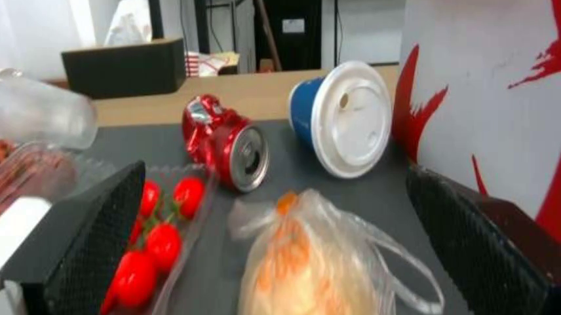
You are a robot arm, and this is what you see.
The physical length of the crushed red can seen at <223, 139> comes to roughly 126 mm.
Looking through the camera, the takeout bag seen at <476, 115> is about 228 mm away.
